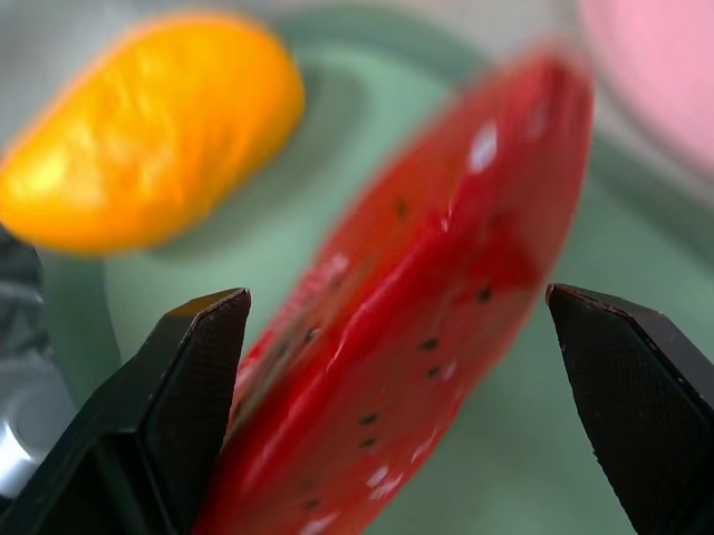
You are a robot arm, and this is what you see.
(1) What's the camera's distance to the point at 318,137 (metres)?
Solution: Around 0.170 metres.
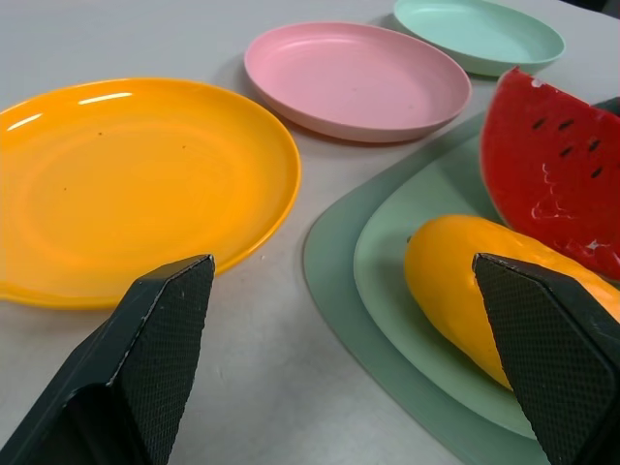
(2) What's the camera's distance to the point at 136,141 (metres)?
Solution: Around 0.256 metres.
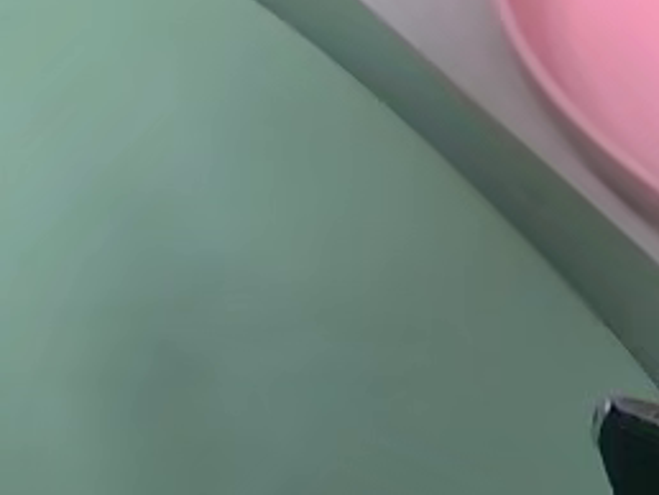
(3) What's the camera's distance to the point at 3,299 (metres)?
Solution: Around 0.196 metres.
